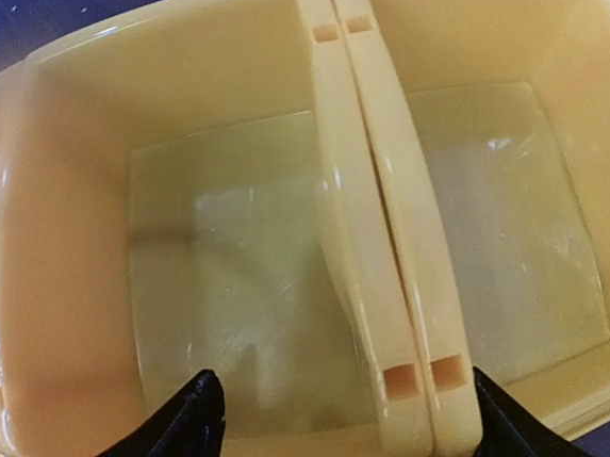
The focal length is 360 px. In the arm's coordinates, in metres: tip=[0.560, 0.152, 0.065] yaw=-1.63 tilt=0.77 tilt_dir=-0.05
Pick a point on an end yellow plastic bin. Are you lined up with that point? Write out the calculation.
End yellow plastic bin: pixel (180, 156)
Spot straight below the gripper: (340, 372)
Offset right in the picture ≈ -0.078 m
Offset up in the picture ≈ 0.100 m
Picture right, in the arm's axes = (cos(yaw), sin(yaw)) = (cos(-1.63), sin(-1.63)) = (-0.059, -0.998)
Picture up, in the arm's axes = (-sin(yaw), cos(yaw)) = (0.998, -0.059)
Move = offset right × picture right + offset up × picture up = -0.078 × (-0.059, -0.998) + 0.100 × (0.998, -0.059) = (0.104, 0.072) m
Goal = tip + move = (0.560, 0.152) + (0.104, 0.072) = (0.664, 0.224) m
Length of the move = √(0.104² + 0.072²) = 0.126 m
Lined up (within 0.02 m)? 0.126 ≥ 0.02, so no
